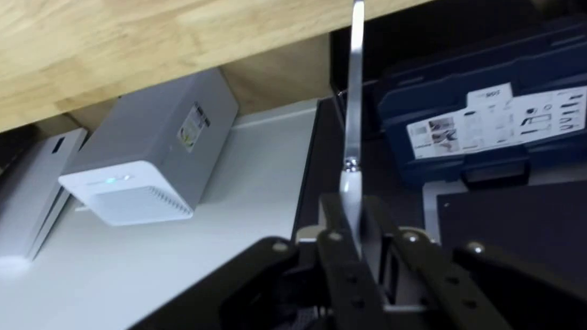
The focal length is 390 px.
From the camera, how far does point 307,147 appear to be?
1.203m

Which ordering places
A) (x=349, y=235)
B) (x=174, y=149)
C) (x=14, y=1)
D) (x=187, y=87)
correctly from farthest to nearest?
(x=187, y=87) > (x=174, y=149) > (x=14, y=1) > (x=349, y=235)

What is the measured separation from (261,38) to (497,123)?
1.681ft

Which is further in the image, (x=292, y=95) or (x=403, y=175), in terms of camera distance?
(x=292, y=95)

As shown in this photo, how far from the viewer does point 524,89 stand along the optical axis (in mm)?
684

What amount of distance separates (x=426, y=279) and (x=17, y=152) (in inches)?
81.62

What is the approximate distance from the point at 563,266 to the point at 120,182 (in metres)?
1.002

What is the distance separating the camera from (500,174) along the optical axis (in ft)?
2.758

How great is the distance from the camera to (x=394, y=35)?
0.838m

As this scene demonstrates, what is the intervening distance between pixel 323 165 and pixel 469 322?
3.408 ft

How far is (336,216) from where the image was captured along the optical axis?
0.145m

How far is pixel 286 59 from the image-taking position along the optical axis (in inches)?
50.38

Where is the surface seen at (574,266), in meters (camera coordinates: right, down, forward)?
(0.446, 0.162, 0.634)

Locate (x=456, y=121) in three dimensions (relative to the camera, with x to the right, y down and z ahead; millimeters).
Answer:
(306, -82, 750)

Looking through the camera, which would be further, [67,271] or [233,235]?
[67,271]

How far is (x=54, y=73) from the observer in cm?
54.0

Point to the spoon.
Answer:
(355, 88)

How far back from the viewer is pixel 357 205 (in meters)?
0.164
